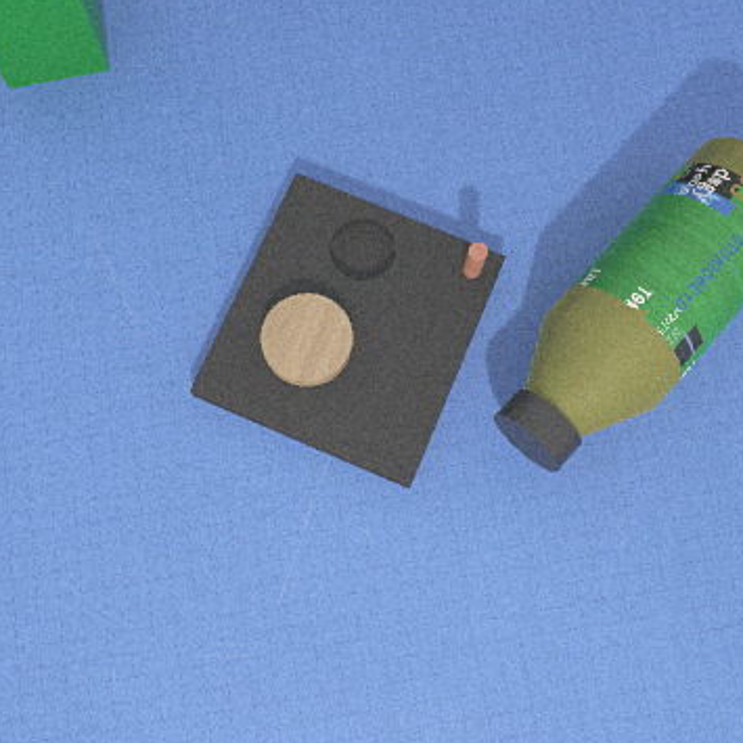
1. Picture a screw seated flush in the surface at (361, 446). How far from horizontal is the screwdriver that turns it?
89°
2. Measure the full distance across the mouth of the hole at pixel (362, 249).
1.0 inches
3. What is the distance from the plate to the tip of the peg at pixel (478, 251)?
0.8 inches
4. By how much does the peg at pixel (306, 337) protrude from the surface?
0.3 inches
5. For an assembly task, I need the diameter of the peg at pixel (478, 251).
0.3 inches
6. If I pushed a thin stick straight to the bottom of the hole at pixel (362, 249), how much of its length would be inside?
0.2 inches
